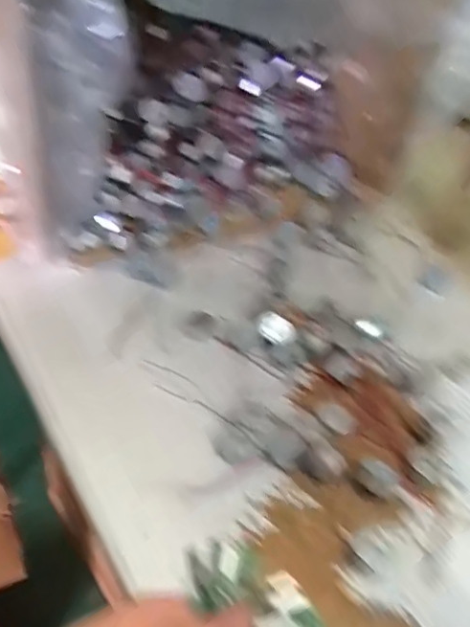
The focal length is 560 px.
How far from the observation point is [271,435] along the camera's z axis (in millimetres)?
397

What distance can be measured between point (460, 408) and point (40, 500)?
925 mm

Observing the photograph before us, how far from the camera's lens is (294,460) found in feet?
1.28

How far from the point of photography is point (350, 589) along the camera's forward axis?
13.37 inches

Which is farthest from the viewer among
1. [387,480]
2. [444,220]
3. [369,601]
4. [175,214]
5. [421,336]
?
[444,220]

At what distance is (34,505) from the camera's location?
1.10m

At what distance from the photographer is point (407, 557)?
1.174 ft

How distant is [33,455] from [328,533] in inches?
36.53

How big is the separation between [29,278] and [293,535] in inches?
11.99

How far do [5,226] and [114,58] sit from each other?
225 millimetres

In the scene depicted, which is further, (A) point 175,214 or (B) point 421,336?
(A) point 175,214

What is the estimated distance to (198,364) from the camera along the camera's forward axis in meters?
0.45

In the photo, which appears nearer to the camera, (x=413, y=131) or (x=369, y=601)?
(x=369, y=601)

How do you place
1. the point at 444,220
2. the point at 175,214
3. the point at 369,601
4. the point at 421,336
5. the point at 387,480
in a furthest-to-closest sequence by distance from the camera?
the point at 444,220 > the point at 175,214 > the point at 421,336 > the point at 387,480 > the point at 369,601

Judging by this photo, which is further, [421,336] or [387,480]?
[421,336]

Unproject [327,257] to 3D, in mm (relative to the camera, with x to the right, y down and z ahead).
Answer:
(90, -55, 563)

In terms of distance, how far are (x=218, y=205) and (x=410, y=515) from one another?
13.54 inches

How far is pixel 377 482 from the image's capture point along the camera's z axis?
15.03 inches

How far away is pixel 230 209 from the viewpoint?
22.89 inches

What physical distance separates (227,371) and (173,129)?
0.29 metres

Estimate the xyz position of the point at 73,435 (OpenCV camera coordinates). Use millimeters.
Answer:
(-116, 87, 394)

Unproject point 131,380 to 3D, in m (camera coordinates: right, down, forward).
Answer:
(-0.080, 0.052, 0.429)

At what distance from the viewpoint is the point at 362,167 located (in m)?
0.64
